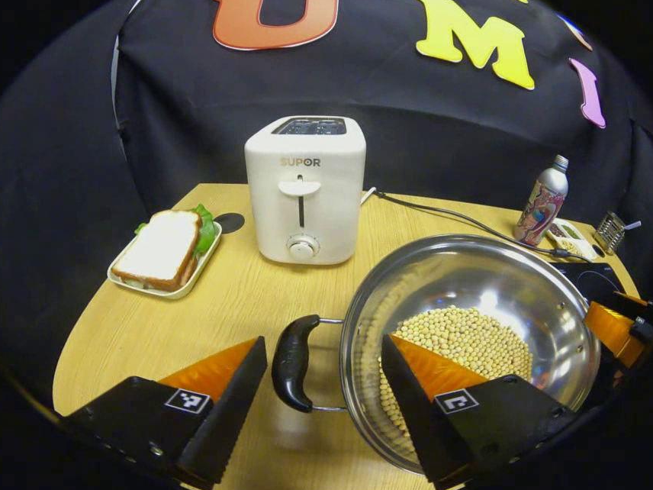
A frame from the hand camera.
Is the surface at (280, 275) less than 110mm from the camera?
No.

How far from the camera would you say the surface at (154, 176) is? (Unit: mm) Answer in a sentence.
The range from the camera to the surface at (154, 176) is 478mm.

Which one is more distant from the lens: the surface at (489, 119) or the surface at (233, 315)? Answer in a sentence.
Between the surface at (489, 119) and the surface at (233, 315), the object deeper in the scene is the surface at (489, 119).

